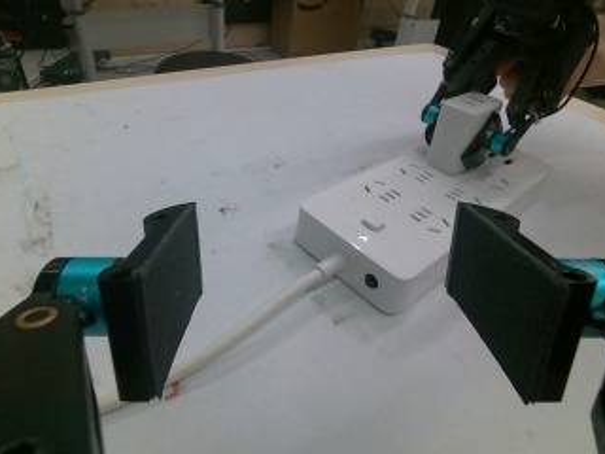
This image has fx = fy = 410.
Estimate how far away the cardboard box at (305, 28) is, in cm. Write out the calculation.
Physical size: about 59.3 cm
Opposite edges: (271, 28), (360, 28)
Size in the image = 360 - 271 = 89 px
Depth = focal length * physical size / size in the image = 410 * 59.3 / 89 = 273.2 cm
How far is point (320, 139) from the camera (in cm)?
39.5
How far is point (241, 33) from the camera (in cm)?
265.4
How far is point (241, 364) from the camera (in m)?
0.205
